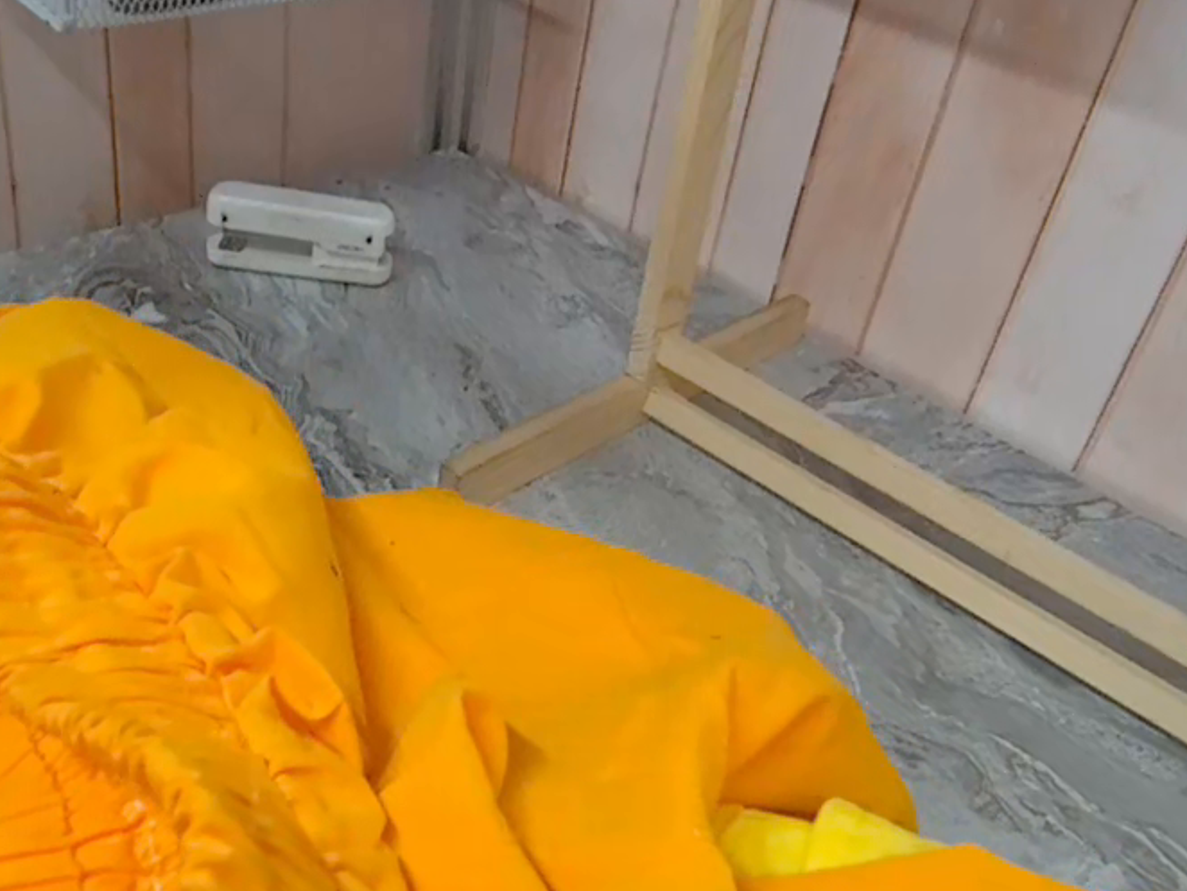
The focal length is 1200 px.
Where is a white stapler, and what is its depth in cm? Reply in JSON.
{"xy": [277, 228], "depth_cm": 67.7}
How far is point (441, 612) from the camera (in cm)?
28.8
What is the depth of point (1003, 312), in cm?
64.3
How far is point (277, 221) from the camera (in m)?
0.68
